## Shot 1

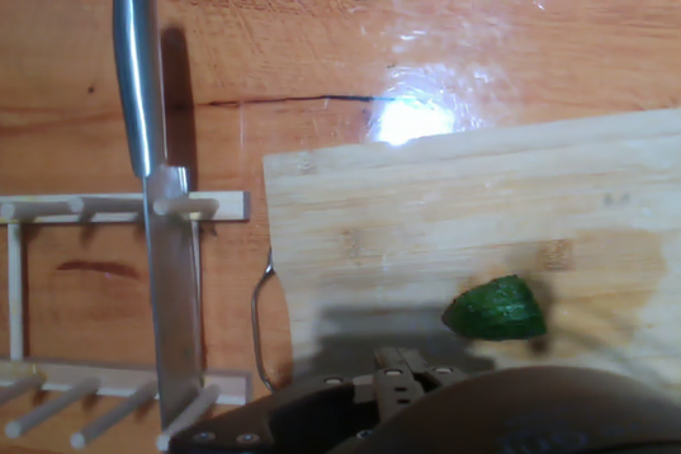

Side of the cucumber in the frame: right.
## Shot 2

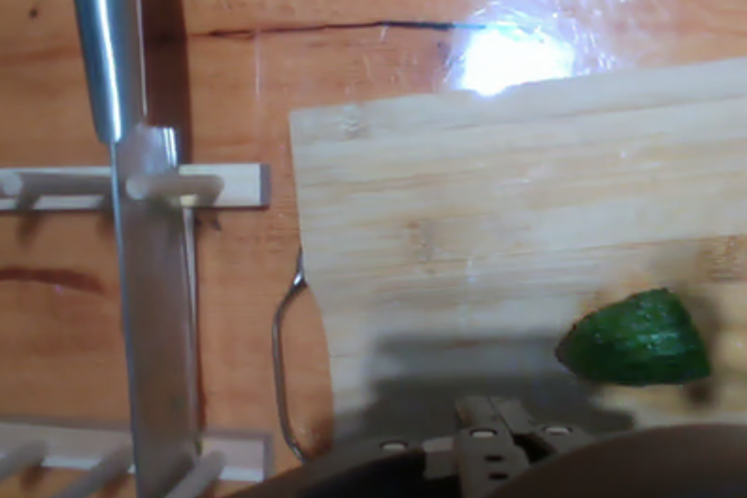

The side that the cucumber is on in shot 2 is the right.
